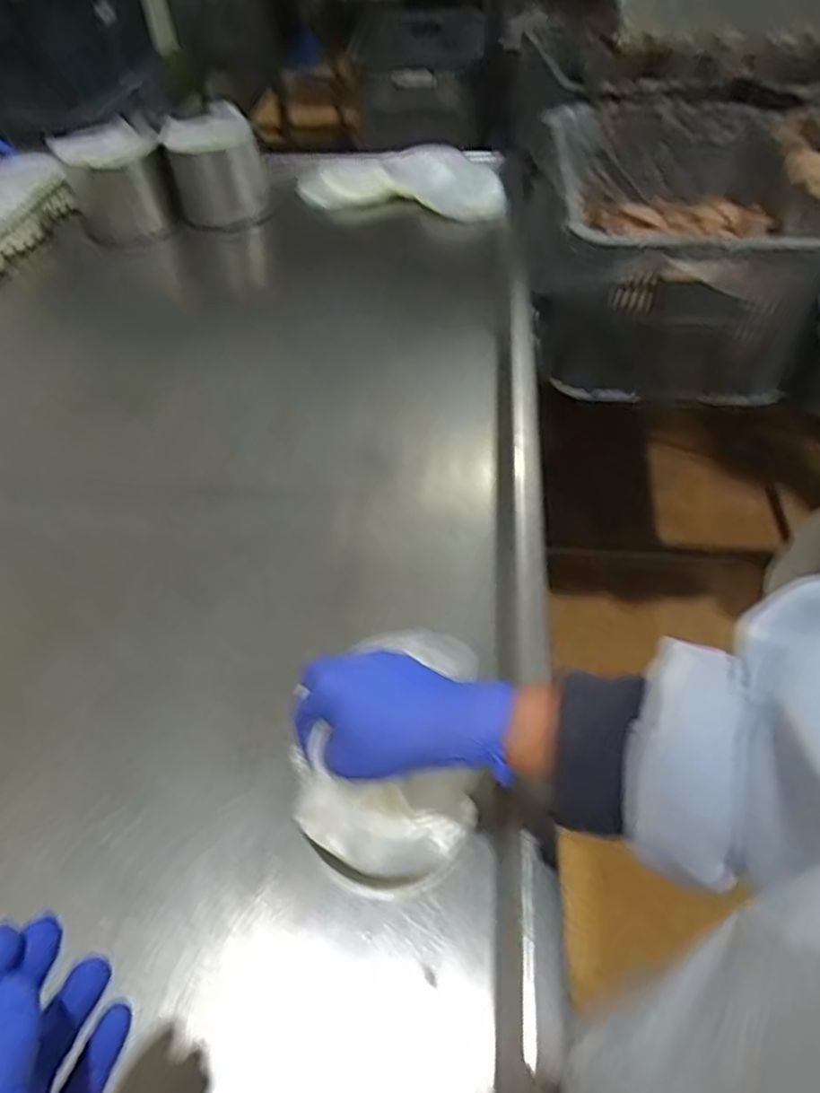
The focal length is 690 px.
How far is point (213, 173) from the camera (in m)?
0.974
